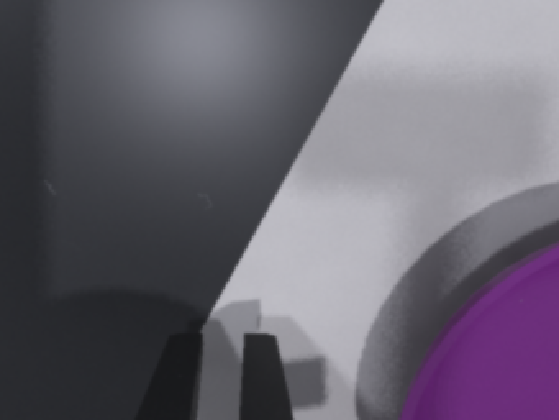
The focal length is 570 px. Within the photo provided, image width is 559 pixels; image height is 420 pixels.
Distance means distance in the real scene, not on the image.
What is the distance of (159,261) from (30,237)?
2.9 cm

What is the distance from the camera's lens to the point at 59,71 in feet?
0.38

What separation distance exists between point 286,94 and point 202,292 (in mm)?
53

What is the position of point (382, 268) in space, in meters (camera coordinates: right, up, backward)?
(0.027, -0.015, -0.150)

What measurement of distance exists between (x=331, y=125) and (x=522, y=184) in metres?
0.06

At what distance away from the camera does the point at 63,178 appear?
0.409 feet

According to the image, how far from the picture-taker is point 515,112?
0.463 ft

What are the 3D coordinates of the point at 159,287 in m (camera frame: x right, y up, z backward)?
(-0.029, -0.019, -0.140)

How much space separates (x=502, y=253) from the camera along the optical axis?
0.16 meters

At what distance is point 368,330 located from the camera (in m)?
0.16

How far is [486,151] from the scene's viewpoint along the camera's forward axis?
0.472 ft

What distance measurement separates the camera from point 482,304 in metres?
0.13

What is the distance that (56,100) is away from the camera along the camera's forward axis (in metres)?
0.12

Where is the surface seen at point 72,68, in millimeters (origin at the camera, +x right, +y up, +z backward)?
(-43, 29, -116)

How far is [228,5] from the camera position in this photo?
0.387ft

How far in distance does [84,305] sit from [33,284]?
0.49 inches
